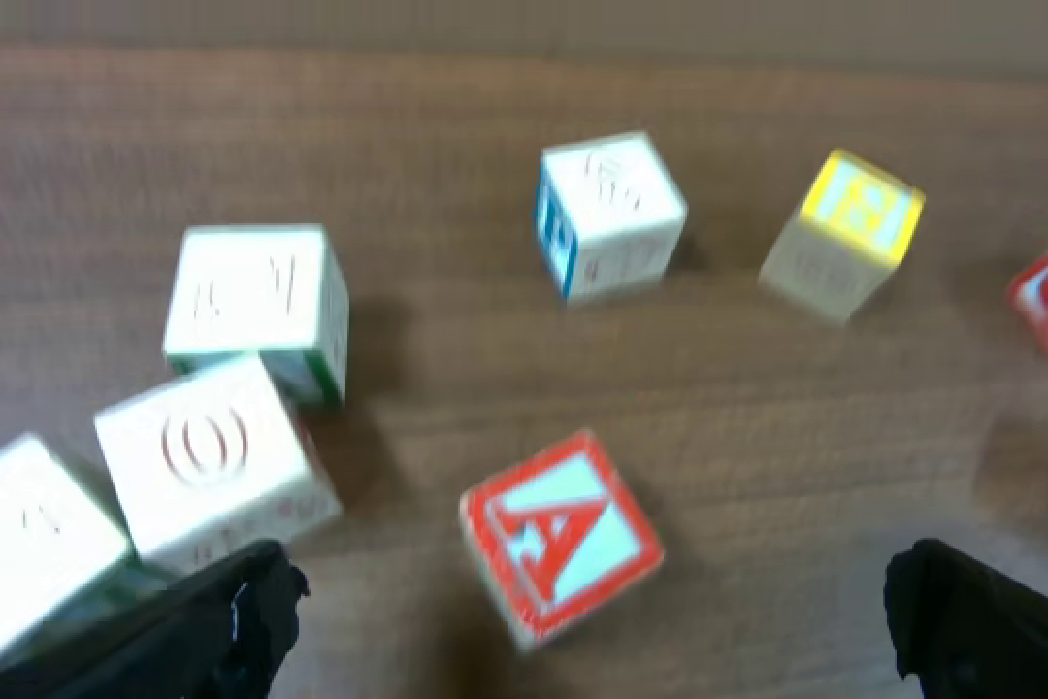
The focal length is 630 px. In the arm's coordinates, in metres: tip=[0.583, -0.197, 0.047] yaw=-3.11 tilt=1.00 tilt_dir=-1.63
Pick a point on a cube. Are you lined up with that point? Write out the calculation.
Cube: pixel (559, 534)
Going straight down, the gripper lands at: (573, 606)
Error right in the picture ≈ -0.004 m
Error up in the picture ≈ 0.013 m
Picture right, in the arm's axes = (cos(yaw), sin(yaw)) = (cos(-3.11), sin(-3.11)) = (-1.000, -0.032)
Picture up, in the arm's axes = (-sin(yaw), cos(yaw)) = (0.032, -1.000)
Move = error right × picture right + error up × picture up = -0.004 × (-1.000, -0.032) + 0.013 × (0.032, -1.000) = (0.004, -0.013) m
New position = tip + move = (0.583, -0.197) + (0.004, -0.013) = (0.587, -0.210) m
Length of the move = √(0.004² + (-0.013)²) = 0.014 m
Lined up (within 0.02 m)? 0.014 < 0.02, so yes
